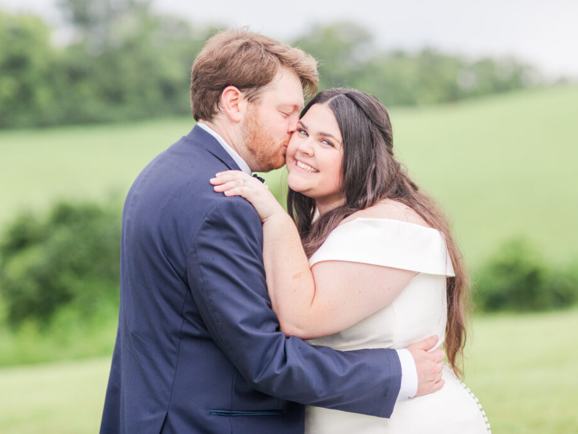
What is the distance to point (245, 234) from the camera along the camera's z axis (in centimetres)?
241

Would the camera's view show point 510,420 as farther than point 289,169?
Yes

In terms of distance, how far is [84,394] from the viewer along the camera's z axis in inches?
310

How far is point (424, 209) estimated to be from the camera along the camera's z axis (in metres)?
3.05

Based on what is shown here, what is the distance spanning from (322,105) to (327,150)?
9.7 inches

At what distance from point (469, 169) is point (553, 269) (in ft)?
42.7

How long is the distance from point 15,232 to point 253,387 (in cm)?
1454

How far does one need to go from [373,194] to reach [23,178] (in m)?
29.2

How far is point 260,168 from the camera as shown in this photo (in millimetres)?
2981

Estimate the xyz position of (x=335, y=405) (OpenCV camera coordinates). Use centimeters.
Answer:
(19, 77, 253)

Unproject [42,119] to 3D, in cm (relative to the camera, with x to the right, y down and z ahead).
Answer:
(-1453, -577, 3636)

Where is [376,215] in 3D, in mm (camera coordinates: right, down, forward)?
(403, -9, 2858)

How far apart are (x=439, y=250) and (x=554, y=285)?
14305mm

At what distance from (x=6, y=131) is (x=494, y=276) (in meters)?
29.9

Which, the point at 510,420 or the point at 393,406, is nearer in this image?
the point at 393,406

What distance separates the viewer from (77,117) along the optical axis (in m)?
37.8

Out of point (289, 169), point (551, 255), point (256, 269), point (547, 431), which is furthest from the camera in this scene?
point (551, 255)

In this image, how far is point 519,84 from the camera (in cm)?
5076

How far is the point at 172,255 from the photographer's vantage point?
238cm

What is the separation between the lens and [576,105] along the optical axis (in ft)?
117

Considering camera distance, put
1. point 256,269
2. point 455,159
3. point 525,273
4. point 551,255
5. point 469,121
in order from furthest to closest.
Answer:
point 469,121 → point 455,159 → point 551,255 → point 525,273 → point 256,269

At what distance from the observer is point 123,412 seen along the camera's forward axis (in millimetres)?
2636
